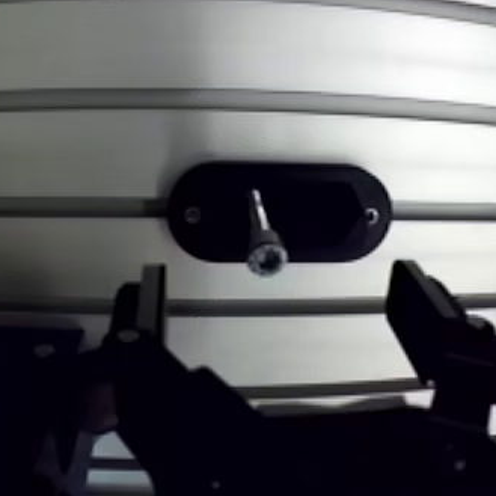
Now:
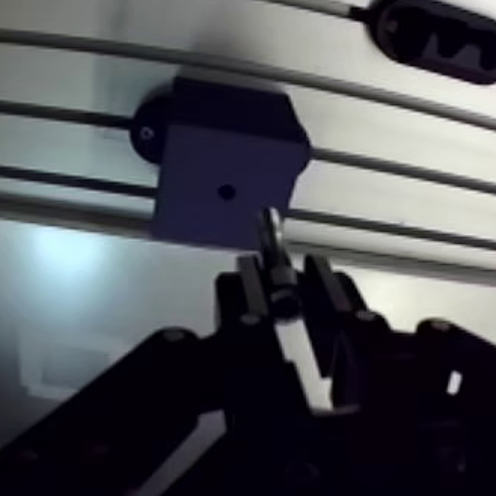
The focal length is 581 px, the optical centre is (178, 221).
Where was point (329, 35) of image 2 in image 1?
[117, 244]
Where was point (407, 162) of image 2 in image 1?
[274, 380]
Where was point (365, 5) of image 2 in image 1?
[154, 194]
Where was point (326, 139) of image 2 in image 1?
hidden
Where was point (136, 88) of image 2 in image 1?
out of view
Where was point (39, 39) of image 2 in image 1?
out of view
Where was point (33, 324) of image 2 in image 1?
out of view
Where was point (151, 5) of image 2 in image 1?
out of view
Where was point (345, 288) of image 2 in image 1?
on the gripper
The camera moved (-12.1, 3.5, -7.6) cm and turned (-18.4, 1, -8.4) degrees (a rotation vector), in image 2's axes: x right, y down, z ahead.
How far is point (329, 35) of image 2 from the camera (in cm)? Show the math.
Match in image 1: (117, 244)
Lens distortion: too large to triangulate
Depth by eye ≈ 33.6 cm
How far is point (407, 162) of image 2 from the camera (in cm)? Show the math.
Match in image 1: (274, 380)
Lens distortion: too large to triangulate
Depth by eye ≈ 38.3 cm
